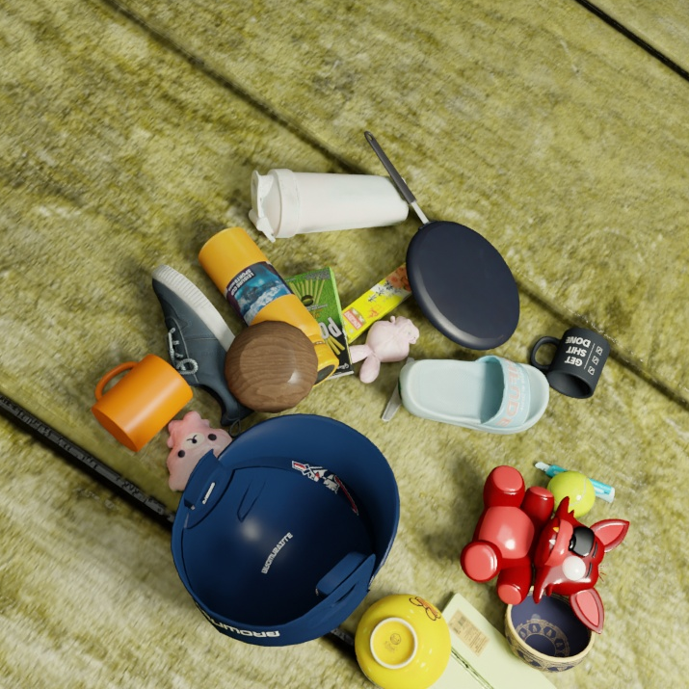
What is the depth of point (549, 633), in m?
1.10
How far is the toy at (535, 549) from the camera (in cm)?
112.9
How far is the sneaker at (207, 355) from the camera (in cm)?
113.0
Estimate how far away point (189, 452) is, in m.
1.07
